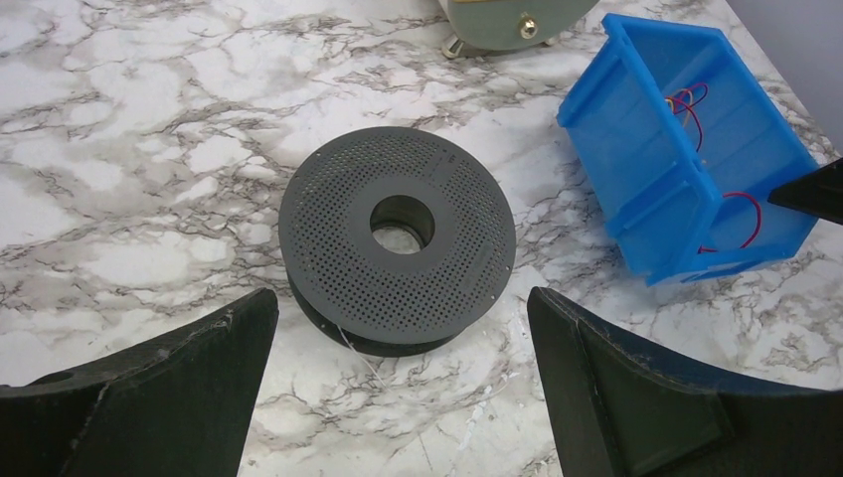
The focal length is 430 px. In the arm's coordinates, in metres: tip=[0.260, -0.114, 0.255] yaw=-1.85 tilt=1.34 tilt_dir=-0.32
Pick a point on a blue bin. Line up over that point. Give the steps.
Blue bin: at (659, 183)
Spot straight below the gripper: (356, 393)
Offset right in the image ≈ 0.224 m
Offset up in the image ≈ 0.150 m
Image right, in the arm's axes = (cos(yaw), sin(yaw)) = (cos(-1.85), sin(-1.85)) = (-0.276, -0.961)
Image up, in the arm's axes = (-sin(yaw), cos(yaw)) = (0.961, -0.276)
Move = offset right × image right + offset up × image up = 0.224 × (-0.276, -0.961) + 0.150 × (0.961, -0.276) = (0.082, -0.257) m
New position = tip + move = (0.260, -0.114) + (0.082, -0.257) = (0.342, -0.371) m
Distance to move = √(0.082² + (-0.257)²) = 0.270 m
Lined up already (within 0.02 m)? 0.270 ≥ 0.02, so no
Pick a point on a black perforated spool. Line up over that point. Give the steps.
Black perforated spool: at (388, 176)
Spot straight below the gripper: (356, 393)
Offset right in the image ≈ 0.011 m
Offset up in the image ≈ 0.172 m
Image right, in the arm's axes = (cos(yaw), sin(yaw)) = (cos(-1.85), sin(-1.85)) = (-0.276, -0.961)
Image up, in the arm's axes = (-sin(yaw), cos(yaw)) = (0.961, -0.276)
Move = offset right × image right + offset up × image up = 0.011 × (-0.276, -0.961) + 0.172 × (0.961, -0.276) = (0.162, -0.058) m
New position = tip + move = (0.260, -0.114) + (0.162, -0.058) = (0.422, -0.172) m
Distance to move = √(0.162² + (-0.058)²) = 0.172 m
Lined up already (within 0.02 m)? 0.172 ≥ 0.02, so no
